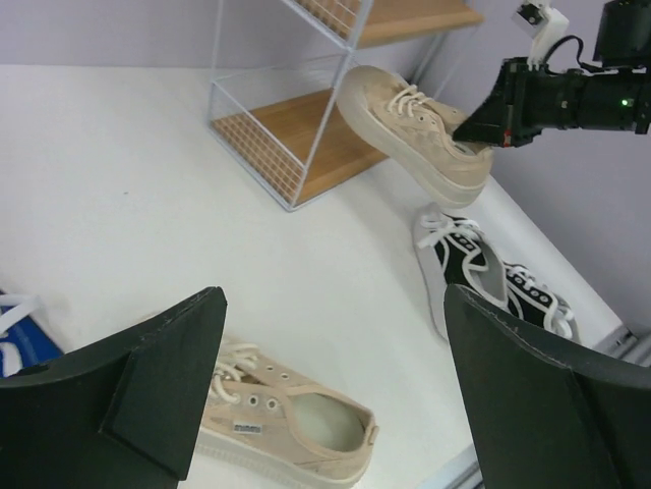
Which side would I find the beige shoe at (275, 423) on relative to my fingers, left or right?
Left.
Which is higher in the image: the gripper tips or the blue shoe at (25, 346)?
The gripper tips.
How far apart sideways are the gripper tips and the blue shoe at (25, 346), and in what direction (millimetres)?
242 mm left.
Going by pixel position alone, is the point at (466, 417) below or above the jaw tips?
Below.
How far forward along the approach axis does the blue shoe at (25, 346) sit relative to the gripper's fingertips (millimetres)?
54 mm.
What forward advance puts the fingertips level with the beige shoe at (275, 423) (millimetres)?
12 mm.
